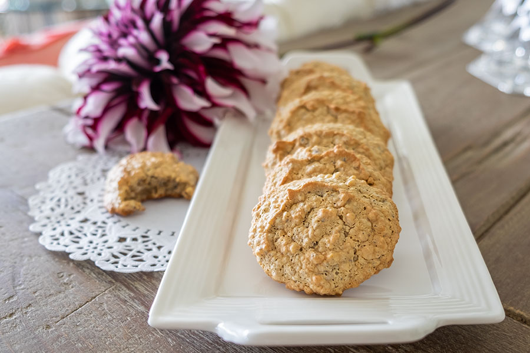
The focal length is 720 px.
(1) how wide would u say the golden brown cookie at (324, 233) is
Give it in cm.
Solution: About 7.2 cm across.
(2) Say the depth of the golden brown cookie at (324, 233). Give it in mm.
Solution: Close to 336 mm.
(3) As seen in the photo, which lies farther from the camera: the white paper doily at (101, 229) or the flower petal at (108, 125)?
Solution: The flower petal is deeper.
